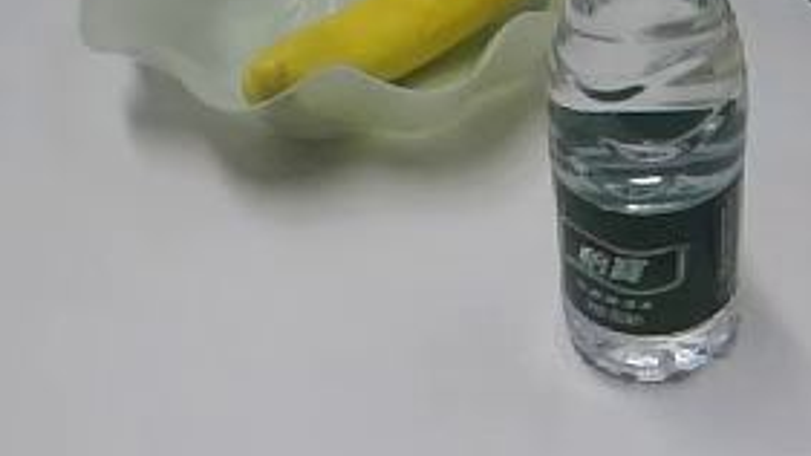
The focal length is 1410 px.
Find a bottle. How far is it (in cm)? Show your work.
Pixel: (645, 67)
Edges: (549, 112), (746, 112)
Apparent size = 746 - 549 = 197 px
Real size ~ 5.4 cm
Distance = focal length * real size / apparent size = 1410 * 5.4 / 197 = 38.6 cm
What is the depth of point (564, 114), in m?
0.390
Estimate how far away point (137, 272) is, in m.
0.502
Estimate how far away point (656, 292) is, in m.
0.425
